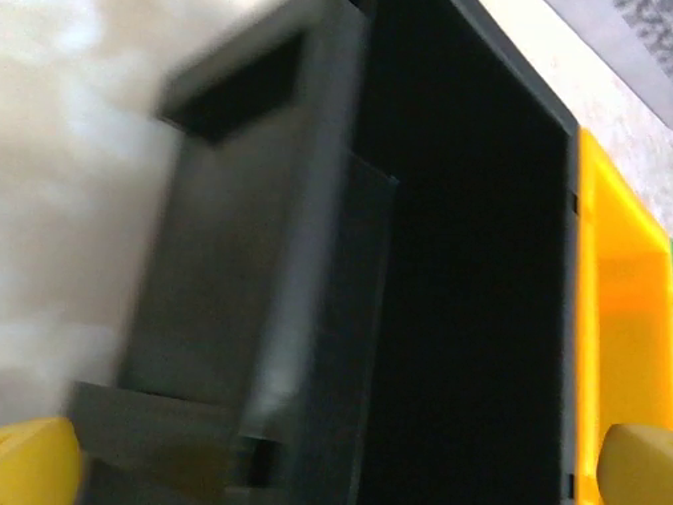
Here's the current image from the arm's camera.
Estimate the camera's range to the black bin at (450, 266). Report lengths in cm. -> About 20.1 centimeters
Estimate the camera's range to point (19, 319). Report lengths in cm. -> About 12.6 centimeters
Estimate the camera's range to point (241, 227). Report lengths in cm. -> About 11.1 centimeters
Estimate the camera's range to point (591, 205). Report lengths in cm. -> About 18.7 centimeters
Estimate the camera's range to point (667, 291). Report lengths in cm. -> About 26.3 centimeters
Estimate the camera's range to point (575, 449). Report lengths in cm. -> About 15.3 centimeters
